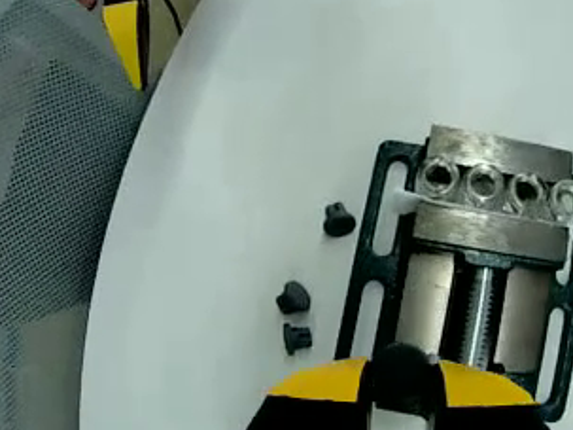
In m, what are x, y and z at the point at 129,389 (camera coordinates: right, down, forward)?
(-0.119, 0.124, 0.254)

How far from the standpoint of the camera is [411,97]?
244 mm

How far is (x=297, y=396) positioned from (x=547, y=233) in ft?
0.490

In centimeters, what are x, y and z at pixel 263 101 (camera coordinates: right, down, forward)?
(-1.8, -7.8, 27.2)

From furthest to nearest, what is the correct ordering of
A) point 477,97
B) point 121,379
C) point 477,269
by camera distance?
1. point 121,379
2. point 477,97
3. point 477,269

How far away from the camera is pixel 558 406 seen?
0.172 m

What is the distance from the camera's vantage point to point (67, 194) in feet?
0.953

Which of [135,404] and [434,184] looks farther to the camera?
[135,404]

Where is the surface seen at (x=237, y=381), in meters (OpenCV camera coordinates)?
(-0.035, 0.103, 0.235)

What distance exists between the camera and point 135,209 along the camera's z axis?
281 millimetres

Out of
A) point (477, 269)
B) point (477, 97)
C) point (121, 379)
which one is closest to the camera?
point (477, 269)

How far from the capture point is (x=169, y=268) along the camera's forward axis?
0.263m

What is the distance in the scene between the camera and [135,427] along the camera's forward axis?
0.247 meters

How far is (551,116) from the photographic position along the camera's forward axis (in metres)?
0.216

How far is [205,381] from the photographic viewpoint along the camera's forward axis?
0.240 metres

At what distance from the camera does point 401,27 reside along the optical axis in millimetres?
259

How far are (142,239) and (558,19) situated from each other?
0.354 metres

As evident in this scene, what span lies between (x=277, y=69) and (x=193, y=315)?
17.8cm

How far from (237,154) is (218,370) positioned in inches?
5.53

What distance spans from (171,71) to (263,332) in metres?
0.210

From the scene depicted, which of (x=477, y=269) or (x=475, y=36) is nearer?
(x=477, y=269)

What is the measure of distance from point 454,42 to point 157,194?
238 mm
